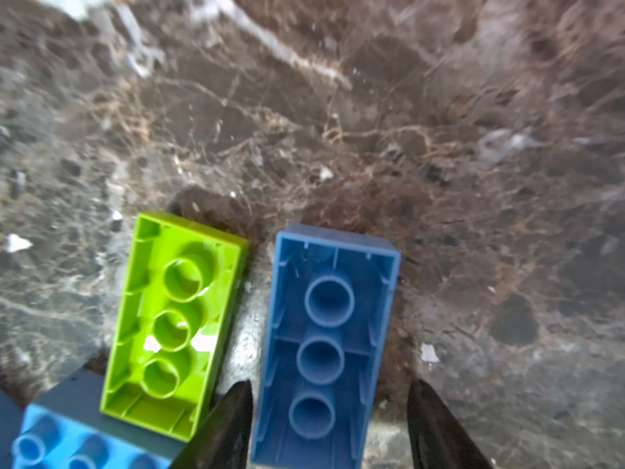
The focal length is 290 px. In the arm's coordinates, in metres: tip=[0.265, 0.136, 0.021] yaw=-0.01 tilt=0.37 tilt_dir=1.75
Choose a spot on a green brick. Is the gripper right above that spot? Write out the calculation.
Green brick: pixel (176, 316)
Spot straight below the gripper: (326, 376)
Offset right in the image ≈ -0.049 m
Offset up in the image ≈ 0.024 m
Image right, in the arm's axes = (cos(yaw), sin(yaw)) = (cos(-0.01), sin(-0.01)) = (1.000, -0.010)
Image up, in the arm's axes = (-sin(yaw), cos(yaw)) = (0.010, 1.000)
Move = offset right × image right + offset up × image up = -0.049 × (1.000, -0.010) + 0.024 × (0.010, 1.000) = (-0.049, 0.024) m
Goal = tip + move = (0.265, 0.136) + (-0.049, 0.024) = (0.216, 0.160) m
Distance to move = √((-0.049)² + 0.024²) = 0.055 m
Lined up (within 0.02 m)? 0.055 ≥ 0.02, so no
